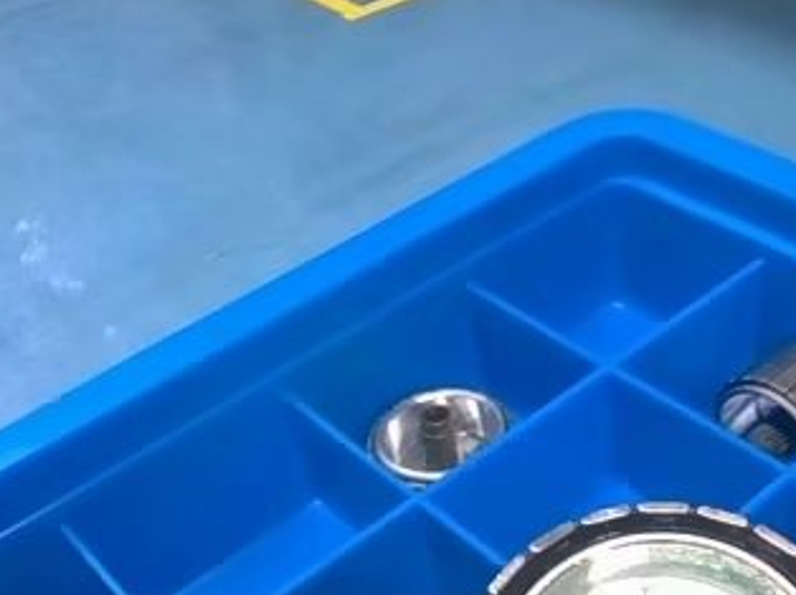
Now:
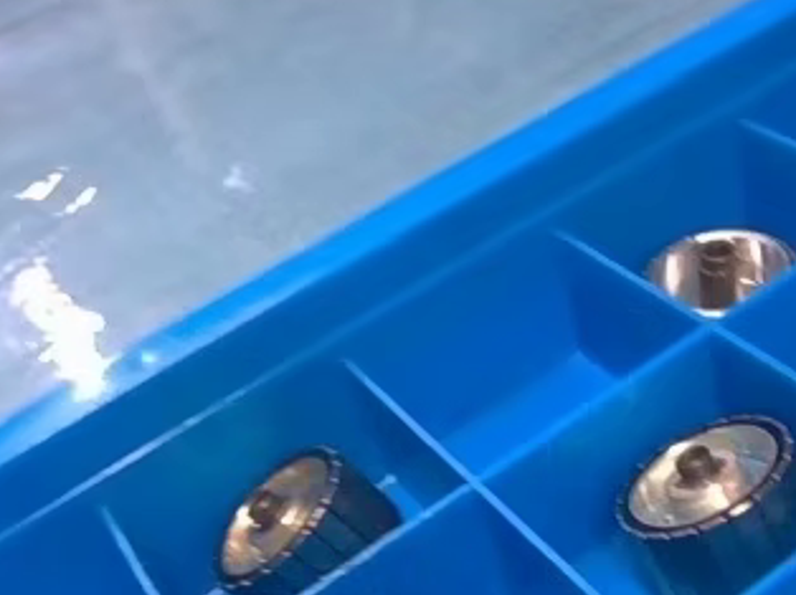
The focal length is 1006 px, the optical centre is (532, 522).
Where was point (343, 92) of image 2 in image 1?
[126, 200]
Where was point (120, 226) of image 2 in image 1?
out of view
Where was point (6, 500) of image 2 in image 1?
out of view
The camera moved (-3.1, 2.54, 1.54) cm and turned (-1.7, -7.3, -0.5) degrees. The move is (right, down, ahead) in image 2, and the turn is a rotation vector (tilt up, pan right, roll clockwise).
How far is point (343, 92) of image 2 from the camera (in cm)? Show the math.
Same point in image 1: (126, 200)
Lens distortion: small
With the camera's turn undone = (126, 200) rotated by (1.7, 7.3, 0.5) degrees = (268, 178)
Disparity in y = 178 - 92 = 86 px
Pixels from centre = 178 - 522 = -344 px
Depth = (focal length × move down - pixels from centre × move ahead) / disparity = (1006 × 2.54 - (-344) × 1.54) / 86 = (2555.24 - (-529.76)) / 86 = 3085 / 86 = 35.9 cm
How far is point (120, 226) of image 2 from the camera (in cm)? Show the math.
Same point in image 1: out of view, so can't triangulate
Depth by eye ≈ 33.4 cm
